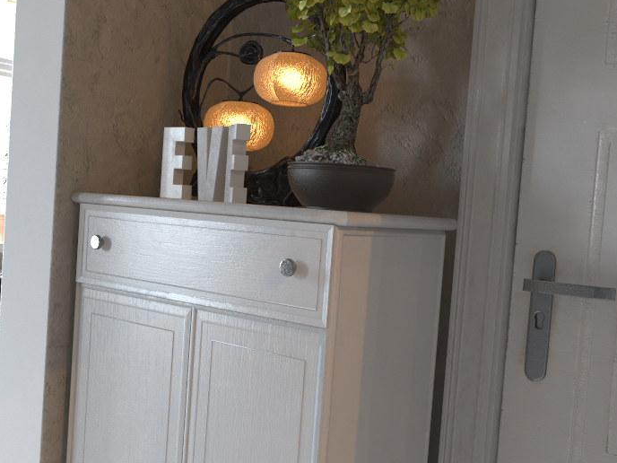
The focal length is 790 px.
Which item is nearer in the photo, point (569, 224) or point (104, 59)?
point (569, 224)

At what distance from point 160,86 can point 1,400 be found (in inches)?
29.5

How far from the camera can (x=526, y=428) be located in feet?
4.64

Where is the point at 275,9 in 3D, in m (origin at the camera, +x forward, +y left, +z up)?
(1.81, 0.07, 0.50)

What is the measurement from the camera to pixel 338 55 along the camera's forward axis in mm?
1359

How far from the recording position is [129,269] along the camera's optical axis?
1.47 meters

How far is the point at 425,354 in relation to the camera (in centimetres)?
143

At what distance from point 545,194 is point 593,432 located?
41 cm

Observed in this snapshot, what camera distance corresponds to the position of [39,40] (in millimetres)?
1585

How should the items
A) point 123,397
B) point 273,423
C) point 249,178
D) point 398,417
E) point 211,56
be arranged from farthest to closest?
point 211,56 → point 249,178 → point 123,397 → point 398,417 → point 273,423

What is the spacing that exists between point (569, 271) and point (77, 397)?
0.96 m

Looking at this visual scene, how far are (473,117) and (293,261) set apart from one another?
0.47 metres

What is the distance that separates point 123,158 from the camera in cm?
167

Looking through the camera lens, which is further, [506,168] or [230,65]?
[230,65]

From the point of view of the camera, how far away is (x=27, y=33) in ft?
5.28

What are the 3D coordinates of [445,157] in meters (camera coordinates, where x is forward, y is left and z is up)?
(1.55, -0.26, 0.14)

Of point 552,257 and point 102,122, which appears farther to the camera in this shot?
point 102,122

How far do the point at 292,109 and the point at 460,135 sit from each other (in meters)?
0.42

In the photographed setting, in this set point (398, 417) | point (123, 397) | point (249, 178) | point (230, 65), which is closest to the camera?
point (398, 417)

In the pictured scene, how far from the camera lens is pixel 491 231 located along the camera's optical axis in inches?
56.1

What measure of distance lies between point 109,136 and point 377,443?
2.70ft

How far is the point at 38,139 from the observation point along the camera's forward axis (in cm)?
158

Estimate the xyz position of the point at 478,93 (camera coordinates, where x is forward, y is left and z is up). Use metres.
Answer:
(1.45, -0.31, 0.25)
